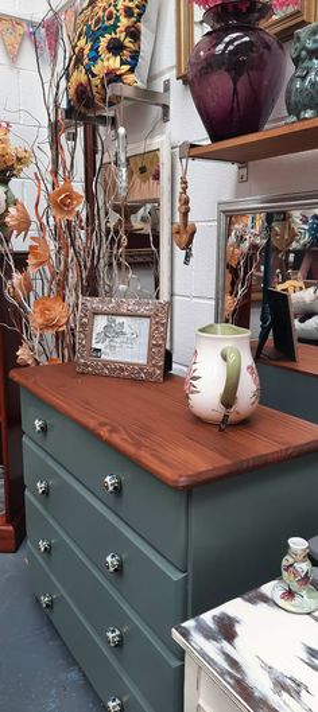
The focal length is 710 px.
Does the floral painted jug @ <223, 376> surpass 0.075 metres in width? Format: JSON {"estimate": true}
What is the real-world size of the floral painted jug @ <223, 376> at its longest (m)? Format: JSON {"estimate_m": 0.22}
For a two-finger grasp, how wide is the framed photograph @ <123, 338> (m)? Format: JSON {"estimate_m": 0.22}
